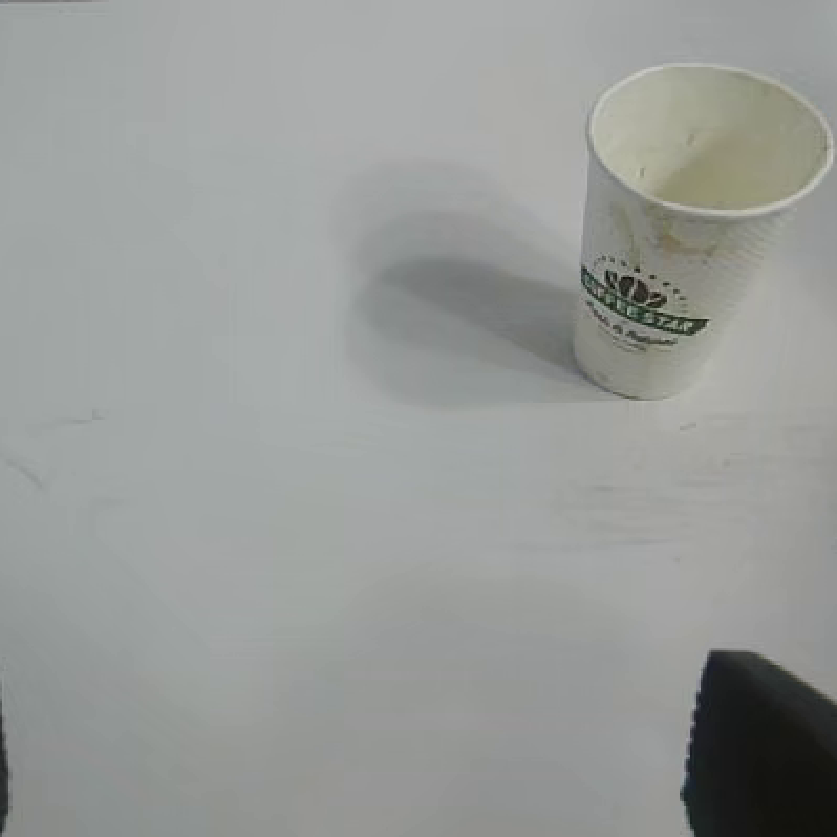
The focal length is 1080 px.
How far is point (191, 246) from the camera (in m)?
0.525
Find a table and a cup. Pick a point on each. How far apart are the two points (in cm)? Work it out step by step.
Table: pixel (198, 485), depth ≈ 44.1 cm
Cup: pixel (689, 233), depth ≈ 37.6 cm
Offset across the image ≈ 20.0 cm
Depth offset = 44.1 - 37.6 = 6.5 cm
Distance = √(offset across the image² + depth offset²) = √(20.0² + 6.5²) = 21.0 cm
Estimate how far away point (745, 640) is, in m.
0.395
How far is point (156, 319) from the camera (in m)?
0.496
